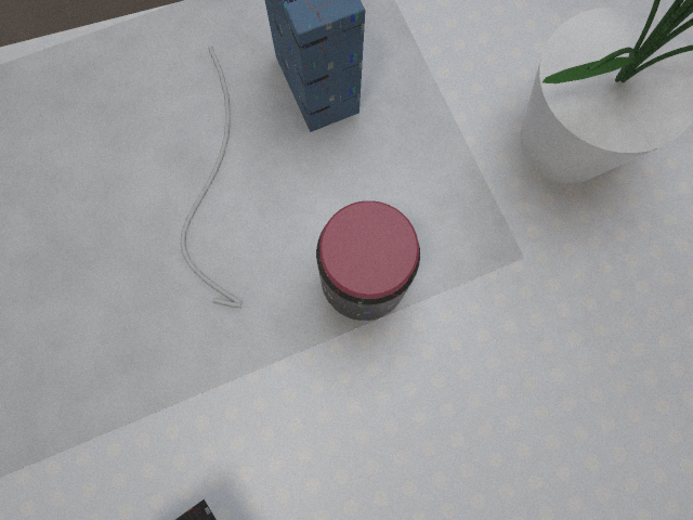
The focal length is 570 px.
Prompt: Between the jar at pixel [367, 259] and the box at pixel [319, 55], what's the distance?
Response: 0.183 metres

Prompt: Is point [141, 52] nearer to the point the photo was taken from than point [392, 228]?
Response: no

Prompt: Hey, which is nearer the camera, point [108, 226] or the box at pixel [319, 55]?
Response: the box at pixel [319, 55]

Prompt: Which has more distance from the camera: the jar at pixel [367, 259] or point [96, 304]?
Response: point [96, 304]

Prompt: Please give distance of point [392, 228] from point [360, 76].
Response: 0.177 metres

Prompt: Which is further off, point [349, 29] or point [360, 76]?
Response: point [360, 76]

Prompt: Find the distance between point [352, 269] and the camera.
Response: 0.456 metres

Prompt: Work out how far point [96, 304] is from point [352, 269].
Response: 0.285 metres

